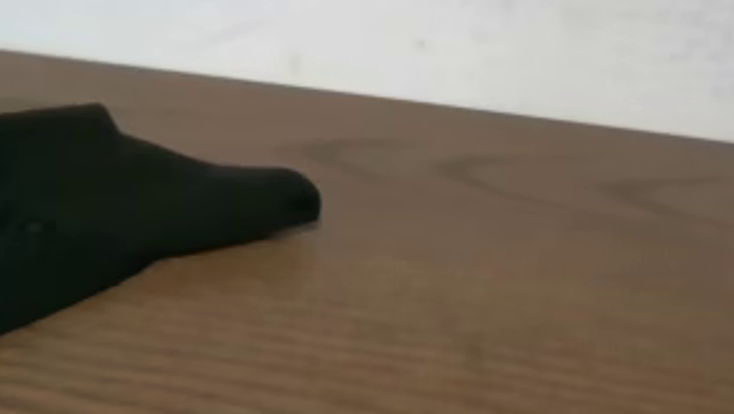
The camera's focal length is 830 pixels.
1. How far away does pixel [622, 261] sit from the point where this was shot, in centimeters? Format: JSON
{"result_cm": 46.1}
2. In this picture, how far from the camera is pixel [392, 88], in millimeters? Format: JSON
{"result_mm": 614}
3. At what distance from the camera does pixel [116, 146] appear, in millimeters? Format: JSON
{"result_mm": 487}
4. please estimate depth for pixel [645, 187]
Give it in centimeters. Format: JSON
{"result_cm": 54.3}
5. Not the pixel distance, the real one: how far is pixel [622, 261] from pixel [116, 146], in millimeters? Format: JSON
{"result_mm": 296}
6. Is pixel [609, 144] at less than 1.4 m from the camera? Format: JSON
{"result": true}
